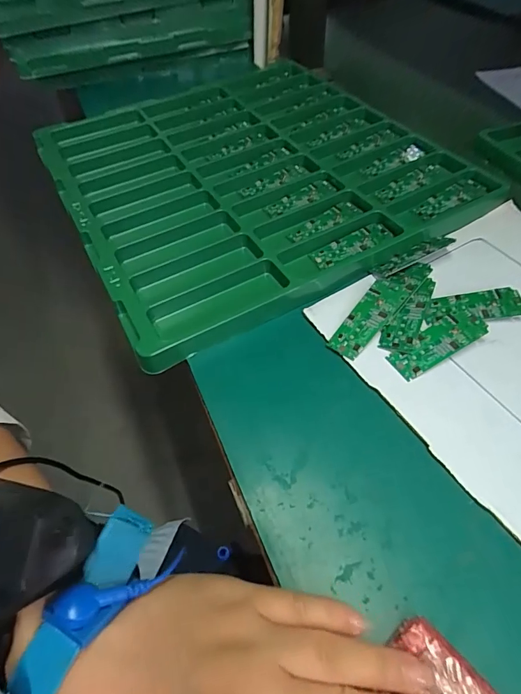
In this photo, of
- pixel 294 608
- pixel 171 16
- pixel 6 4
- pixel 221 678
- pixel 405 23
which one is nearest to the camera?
pixel 221 678

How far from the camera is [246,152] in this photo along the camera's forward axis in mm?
453

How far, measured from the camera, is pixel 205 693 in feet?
0.49

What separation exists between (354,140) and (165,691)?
494 millimetres

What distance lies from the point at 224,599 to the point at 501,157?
48.2 cm

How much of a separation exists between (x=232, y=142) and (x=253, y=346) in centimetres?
28.7

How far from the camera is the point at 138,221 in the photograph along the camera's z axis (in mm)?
401

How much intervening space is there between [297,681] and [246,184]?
1.328 feet

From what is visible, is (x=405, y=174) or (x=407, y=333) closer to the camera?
(x=407, y=333)

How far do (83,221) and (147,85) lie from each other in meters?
0.38

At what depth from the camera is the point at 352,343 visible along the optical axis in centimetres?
29.7

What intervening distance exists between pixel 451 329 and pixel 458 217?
135 millimetres

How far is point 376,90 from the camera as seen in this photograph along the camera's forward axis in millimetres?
631

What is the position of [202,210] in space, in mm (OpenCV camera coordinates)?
(-58, -138, 410)

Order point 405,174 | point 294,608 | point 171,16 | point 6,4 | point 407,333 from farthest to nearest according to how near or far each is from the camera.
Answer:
point 171,16, point 6,4, point 405,174, point 407,333, point 294,608

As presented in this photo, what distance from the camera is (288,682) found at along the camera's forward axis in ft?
0.52

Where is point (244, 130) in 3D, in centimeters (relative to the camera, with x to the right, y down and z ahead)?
(-1.8, -25.4, 47.4)

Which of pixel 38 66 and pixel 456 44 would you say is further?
pixel 456 44

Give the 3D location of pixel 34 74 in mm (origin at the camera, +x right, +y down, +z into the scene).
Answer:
(-317, -382, 570)

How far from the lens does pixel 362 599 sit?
208 mm

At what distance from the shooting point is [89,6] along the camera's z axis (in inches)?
21.48

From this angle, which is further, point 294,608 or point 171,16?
point 171,16

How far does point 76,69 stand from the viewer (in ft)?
1.93
